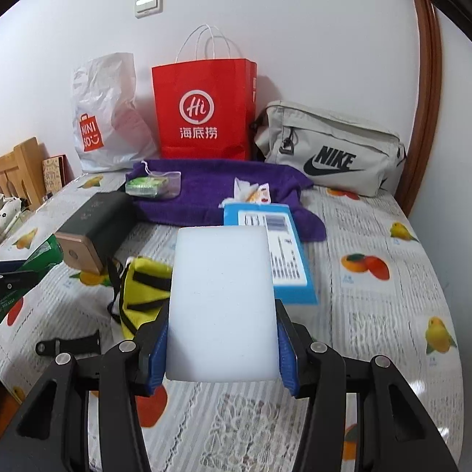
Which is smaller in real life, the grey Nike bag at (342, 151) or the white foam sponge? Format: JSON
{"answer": "white foam sponge"}
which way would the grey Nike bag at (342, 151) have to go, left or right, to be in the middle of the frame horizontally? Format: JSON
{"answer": "left"}
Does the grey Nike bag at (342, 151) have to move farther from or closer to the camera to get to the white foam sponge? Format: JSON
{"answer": "closer"}
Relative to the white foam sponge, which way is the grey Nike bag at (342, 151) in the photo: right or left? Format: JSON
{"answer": "right"}
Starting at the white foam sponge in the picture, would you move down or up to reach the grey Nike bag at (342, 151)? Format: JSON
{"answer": "up"}
